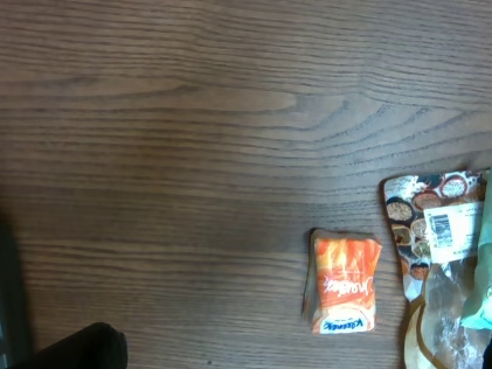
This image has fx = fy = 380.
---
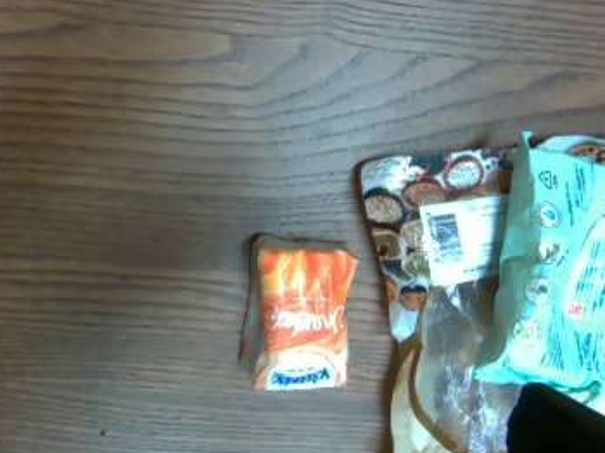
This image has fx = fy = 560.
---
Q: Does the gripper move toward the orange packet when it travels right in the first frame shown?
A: yes
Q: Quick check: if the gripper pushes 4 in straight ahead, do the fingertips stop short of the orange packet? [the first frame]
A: yes
